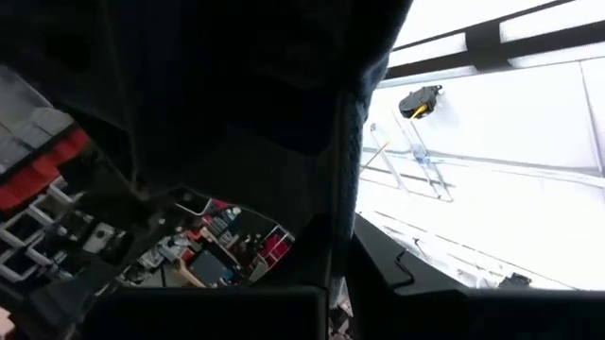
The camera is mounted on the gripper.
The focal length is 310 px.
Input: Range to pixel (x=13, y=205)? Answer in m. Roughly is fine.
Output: approx. 2.05 m
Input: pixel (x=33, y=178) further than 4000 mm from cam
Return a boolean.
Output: false
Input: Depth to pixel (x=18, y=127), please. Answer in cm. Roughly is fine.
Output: approx. 210 cm
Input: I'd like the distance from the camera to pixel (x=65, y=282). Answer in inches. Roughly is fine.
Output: approx. 20 in
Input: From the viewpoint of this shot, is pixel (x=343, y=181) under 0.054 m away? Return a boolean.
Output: false
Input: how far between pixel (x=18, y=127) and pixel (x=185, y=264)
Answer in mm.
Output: approx. 1513 mm
